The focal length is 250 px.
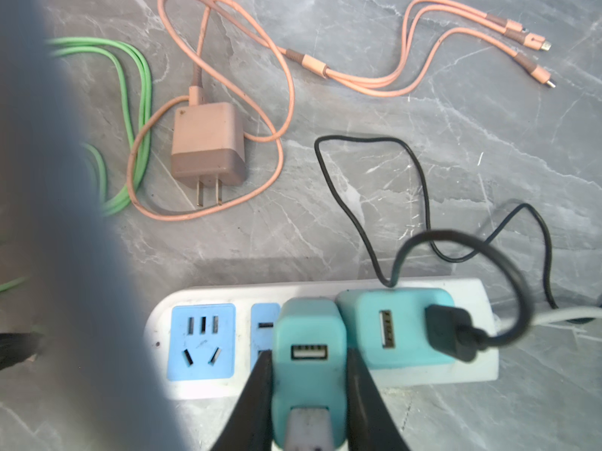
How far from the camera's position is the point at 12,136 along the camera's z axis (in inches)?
7.53

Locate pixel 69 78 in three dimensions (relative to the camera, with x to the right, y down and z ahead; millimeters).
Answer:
(-179, -107, 202)

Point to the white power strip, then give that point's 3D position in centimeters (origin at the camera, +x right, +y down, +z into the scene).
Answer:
(201,292), at (-5.5, 3.5, 14.3)

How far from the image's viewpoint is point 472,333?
0.083m

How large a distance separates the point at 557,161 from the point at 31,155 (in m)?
0.395

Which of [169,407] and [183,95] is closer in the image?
[169,407]

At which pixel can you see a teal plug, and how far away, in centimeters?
(310, 375), 8.4 centimeters

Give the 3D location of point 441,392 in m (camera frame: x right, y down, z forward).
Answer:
(0.089, 0.098, 0.157)

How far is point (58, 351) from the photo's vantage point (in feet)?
0.532

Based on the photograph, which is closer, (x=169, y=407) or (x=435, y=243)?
(x=169, y=407)

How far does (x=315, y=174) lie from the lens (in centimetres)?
18.7

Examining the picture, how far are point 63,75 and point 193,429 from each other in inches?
10.10

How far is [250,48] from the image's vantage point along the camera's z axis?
0.689ft

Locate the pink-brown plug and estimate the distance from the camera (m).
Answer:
(206, 144), 0.160 m

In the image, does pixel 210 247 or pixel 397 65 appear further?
pixel 397 65

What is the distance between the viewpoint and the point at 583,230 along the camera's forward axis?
0.179 meters

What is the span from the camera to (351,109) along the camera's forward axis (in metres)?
0.198

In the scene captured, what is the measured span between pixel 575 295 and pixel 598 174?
9.5 centimetres

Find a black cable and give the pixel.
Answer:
(340,202)

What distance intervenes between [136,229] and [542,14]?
0.385 meters

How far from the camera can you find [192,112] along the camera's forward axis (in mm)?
166
